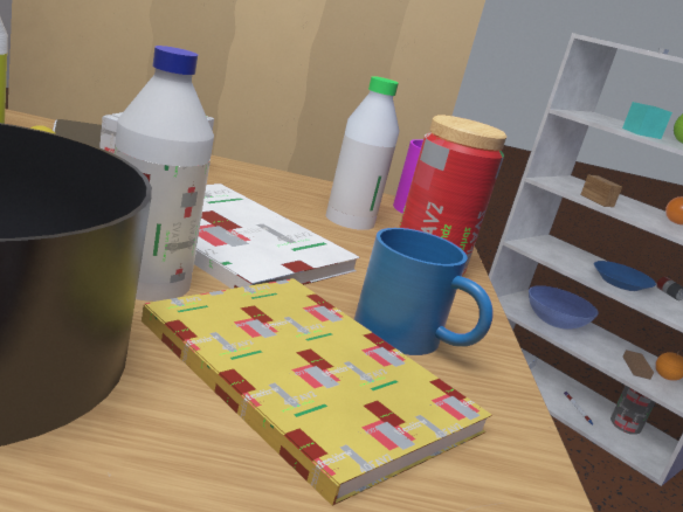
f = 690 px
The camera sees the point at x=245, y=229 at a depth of 65.5 cm.
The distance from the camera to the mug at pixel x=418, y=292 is 51.1 cm.
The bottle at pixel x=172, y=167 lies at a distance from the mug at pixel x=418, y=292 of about 19.8 cm.
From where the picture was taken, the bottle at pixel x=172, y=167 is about 47.8 cm away.
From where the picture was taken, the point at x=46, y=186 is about 46.8 cm away.
